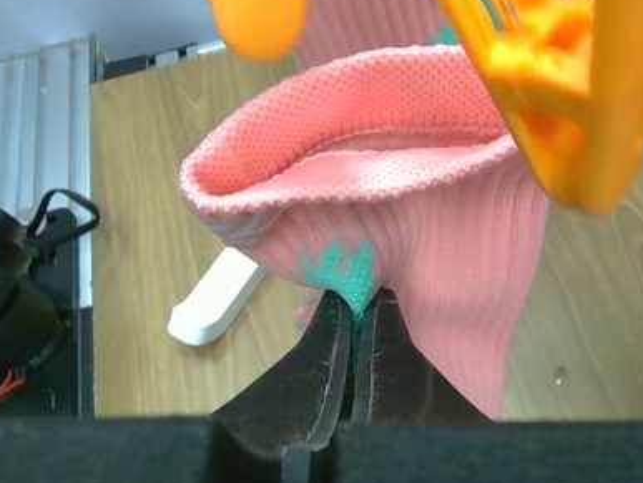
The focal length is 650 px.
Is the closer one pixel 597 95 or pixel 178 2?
pixel 597 95

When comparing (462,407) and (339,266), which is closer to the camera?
(462,407)

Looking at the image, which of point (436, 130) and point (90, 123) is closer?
point (436, 130)

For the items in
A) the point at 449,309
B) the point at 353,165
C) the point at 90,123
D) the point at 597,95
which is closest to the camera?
the point at 597,95

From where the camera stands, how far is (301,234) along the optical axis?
118 mm

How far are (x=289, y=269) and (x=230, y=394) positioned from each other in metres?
0.339

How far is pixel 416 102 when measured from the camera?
118 mm

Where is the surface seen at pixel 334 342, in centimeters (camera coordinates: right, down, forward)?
(0.2, 1.7, 11.0)

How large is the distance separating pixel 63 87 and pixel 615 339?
0.509 meters

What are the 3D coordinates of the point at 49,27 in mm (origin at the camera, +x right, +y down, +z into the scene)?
(-248, -196, 614)

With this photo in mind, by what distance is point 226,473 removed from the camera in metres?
0.044

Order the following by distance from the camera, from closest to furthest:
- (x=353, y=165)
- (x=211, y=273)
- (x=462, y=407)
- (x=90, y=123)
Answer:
(x=462, y=407) → (x=353, y=165) → (x=211, y=273) → (x=90, y=123)

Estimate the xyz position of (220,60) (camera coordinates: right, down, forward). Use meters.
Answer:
(-0.090, -0.163, 0.594)

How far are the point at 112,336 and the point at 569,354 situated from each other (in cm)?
31.6

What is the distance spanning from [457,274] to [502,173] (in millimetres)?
27

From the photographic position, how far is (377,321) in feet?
0.397

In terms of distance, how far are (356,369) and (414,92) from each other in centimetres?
5.1

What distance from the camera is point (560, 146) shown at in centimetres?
7.5

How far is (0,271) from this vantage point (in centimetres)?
39.1

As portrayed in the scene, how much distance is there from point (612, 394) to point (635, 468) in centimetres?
40.9

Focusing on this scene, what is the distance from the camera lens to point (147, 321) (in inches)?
19.01

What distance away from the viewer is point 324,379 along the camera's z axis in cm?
9.4

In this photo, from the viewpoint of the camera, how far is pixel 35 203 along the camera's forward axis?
550 mm
